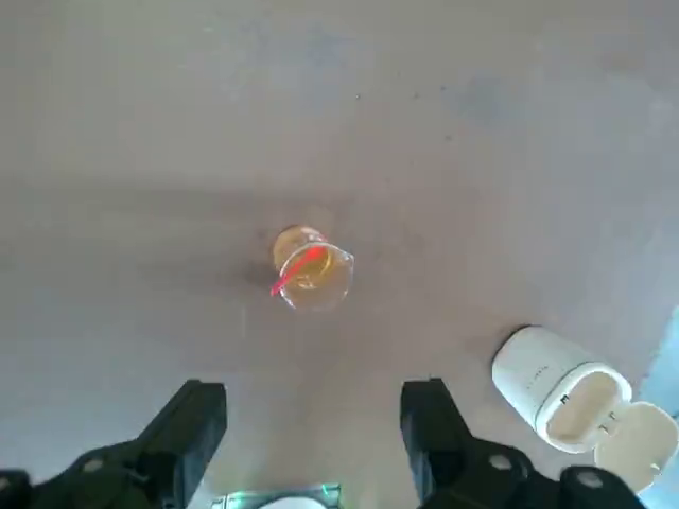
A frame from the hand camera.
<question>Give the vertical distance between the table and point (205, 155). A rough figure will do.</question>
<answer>It's 0.00 meters up.</answer>
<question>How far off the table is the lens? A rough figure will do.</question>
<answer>The camera is at 0.48 meters.</answer>
